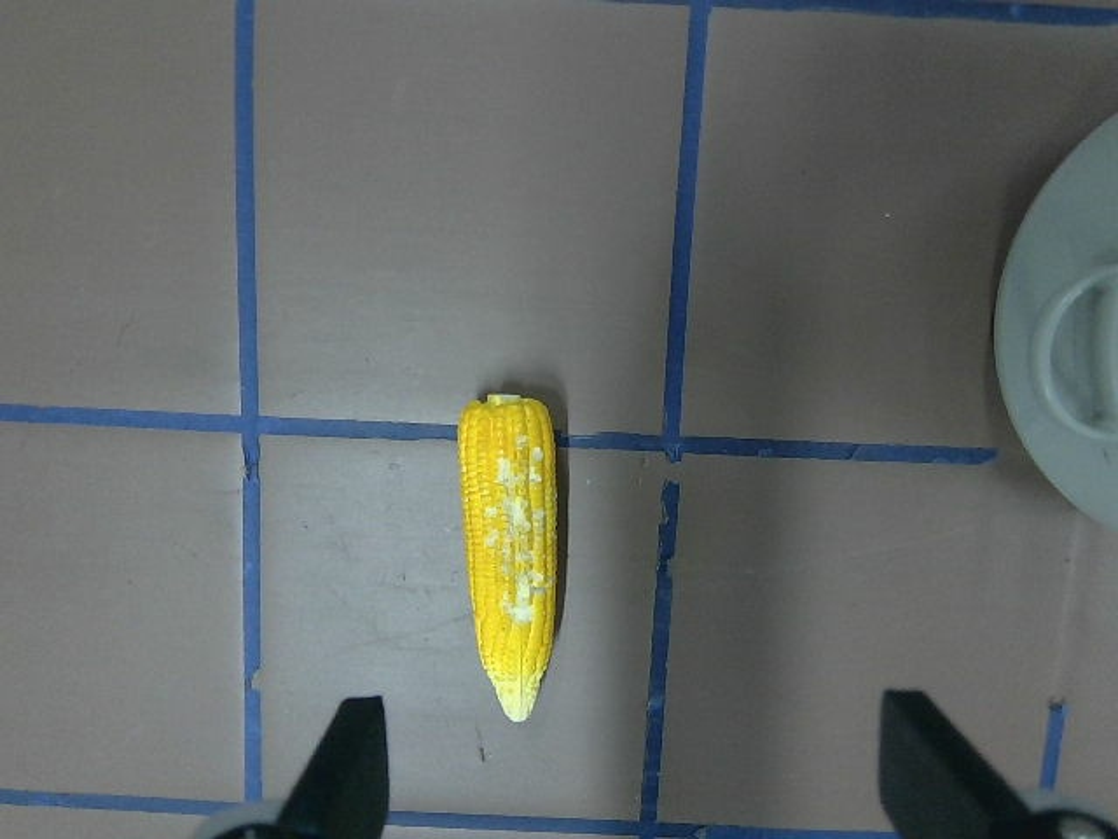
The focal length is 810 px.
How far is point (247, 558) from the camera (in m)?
0.467
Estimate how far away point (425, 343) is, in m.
0.448
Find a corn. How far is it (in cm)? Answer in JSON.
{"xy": [507, 441], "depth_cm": 40.8}
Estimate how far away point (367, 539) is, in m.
0.466
